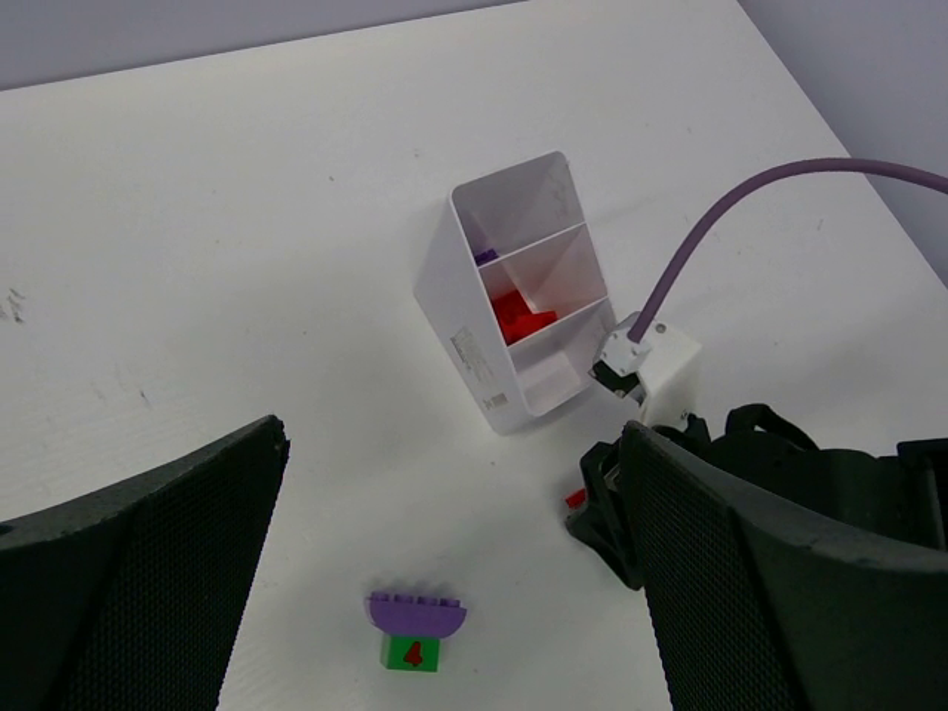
how far from the purple-on-green brick at x=415, y=630 are the gripper tips right now
I need it in centimetres. Number only. 26.3
how far from the tray at x=462, y=328 are the gripper tips right now
I need it in centimetres. Number only. 26.8
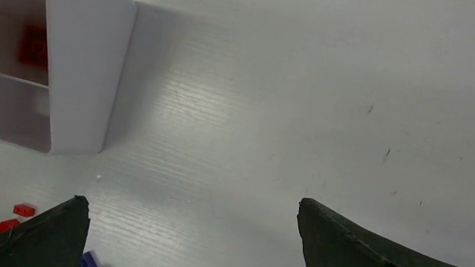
how far from the tray at x=87, y=50 are the gripper tips right now
I need it in centimetres. Number only. 16.9
